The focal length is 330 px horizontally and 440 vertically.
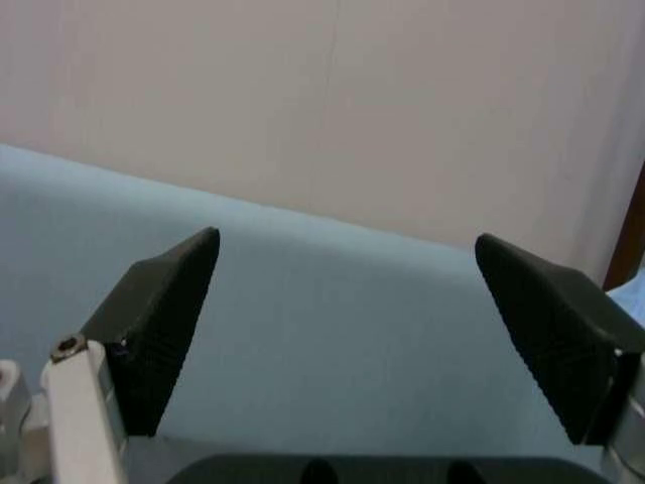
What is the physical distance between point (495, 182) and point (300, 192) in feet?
1.436

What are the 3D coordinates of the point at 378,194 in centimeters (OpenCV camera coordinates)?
(12.8, -8.1, 69.8)

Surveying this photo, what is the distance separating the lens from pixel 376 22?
63.7 cm

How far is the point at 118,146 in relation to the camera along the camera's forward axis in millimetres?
615

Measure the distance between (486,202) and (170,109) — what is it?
26.75 inches

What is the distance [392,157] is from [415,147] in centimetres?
5.3

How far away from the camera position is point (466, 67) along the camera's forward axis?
0.677 metres

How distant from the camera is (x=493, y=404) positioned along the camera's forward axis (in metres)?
0.774

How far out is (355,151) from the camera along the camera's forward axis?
675 mm

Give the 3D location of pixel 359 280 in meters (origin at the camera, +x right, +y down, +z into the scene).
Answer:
(0.087, 0.058, 0.698)

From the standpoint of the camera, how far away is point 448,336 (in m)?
0.736

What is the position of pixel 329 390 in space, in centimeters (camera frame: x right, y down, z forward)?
(2.3, 24.5, 73.2)

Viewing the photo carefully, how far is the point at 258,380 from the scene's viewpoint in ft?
2.301

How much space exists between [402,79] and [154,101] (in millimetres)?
484

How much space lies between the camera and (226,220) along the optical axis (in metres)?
0.651

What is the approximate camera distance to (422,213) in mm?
719

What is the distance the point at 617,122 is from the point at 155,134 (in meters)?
1.015

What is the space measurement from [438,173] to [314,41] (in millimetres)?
332
